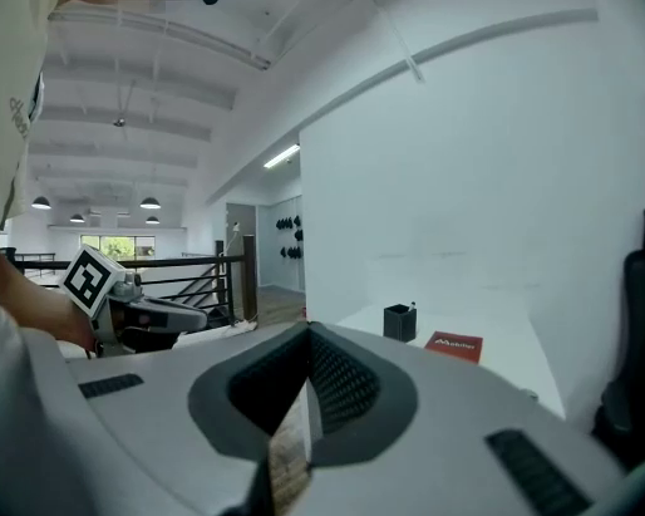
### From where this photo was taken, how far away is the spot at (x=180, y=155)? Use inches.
134.3in.

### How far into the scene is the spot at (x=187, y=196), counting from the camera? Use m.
4.570m.

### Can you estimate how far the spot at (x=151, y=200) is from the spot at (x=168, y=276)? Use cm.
261.4cm.

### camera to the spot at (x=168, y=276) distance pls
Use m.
2.110m.

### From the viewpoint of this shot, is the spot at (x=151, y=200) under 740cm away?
Yes.

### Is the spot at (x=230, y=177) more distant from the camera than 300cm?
No.

